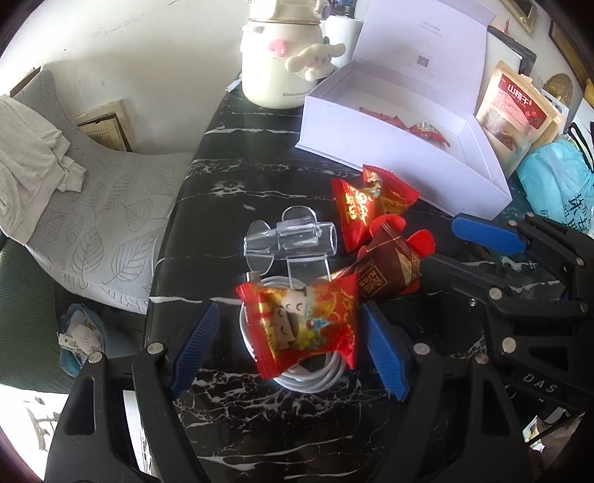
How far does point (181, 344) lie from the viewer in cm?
7.5

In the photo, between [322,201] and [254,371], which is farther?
[322,201]

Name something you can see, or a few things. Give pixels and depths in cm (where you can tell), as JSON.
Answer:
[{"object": "black marble table", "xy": [230, 178], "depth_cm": 19.2}, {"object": "clear plastic holder", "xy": [289, 241]}, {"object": "coiled white cable", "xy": [315, 379]}]

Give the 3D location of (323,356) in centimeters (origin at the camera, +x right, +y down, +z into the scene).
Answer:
(2.0, 6.8, 11.8)

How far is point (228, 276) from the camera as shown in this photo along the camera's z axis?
148 millimetres

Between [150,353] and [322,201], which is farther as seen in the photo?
[322,201]

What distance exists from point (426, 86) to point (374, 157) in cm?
23.2

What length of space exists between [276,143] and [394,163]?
0.389 ft

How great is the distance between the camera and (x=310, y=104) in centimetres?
17.4

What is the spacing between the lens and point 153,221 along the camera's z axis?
491mm

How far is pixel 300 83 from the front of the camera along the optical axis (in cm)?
21.5

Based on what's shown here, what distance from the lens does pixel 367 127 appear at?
17.0 cm

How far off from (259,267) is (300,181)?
0.298 feet

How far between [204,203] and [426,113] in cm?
37.1

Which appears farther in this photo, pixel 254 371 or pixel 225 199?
pixel 225 199

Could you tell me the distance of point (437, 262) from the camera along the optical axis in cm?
10.1

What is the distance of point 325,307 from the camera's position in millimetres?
99

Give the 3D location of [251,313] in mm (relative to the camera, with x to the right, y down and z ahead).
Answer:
(-18, 35, 102)
